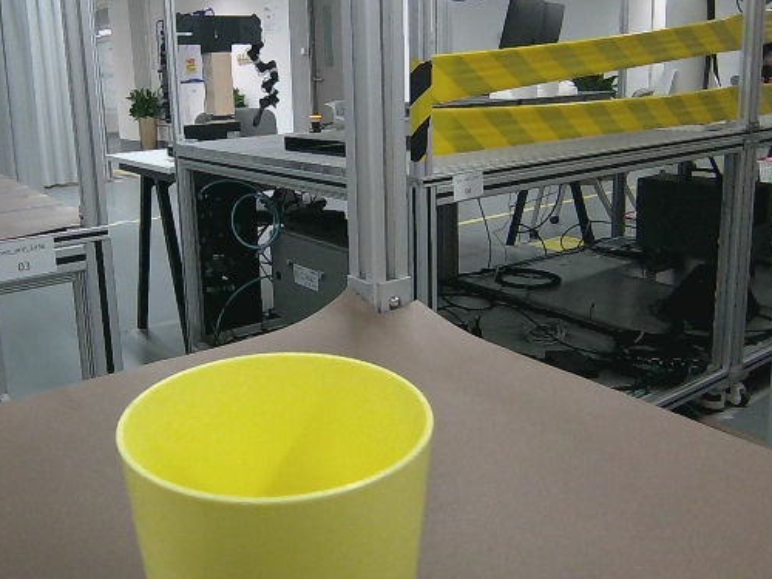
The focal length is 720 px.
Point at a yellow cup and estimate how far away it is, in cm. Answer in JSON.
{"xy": [278, 463], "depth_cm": 22.4}
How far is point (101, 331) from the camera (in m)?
1.071
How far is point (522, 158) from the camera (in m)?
1.556
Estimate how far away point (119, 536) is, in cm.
27.9
